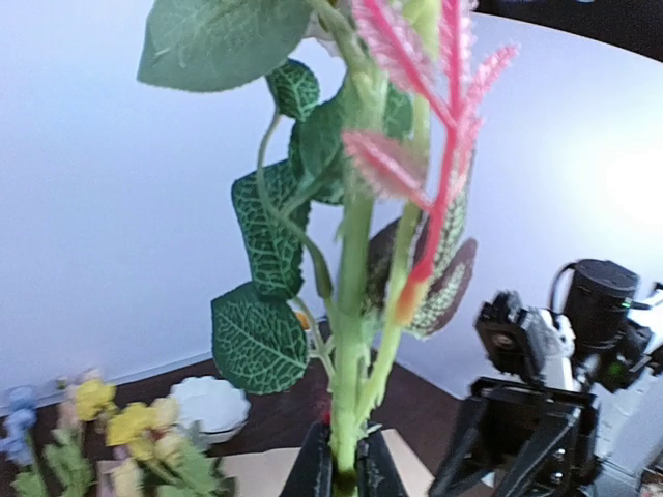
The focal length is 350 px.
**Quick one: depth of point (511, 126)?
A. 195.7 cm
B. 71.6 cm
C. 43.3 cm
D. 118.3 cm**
B

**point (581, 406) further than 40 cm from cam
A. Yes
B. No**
B

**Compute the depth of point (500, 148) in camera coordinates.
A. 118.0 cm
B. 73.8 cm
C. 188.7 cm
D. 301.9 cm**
B

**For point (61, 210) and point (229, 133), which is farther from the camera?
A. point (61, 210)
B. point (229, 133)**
B

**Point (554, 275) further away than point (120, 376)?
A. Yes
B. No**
A

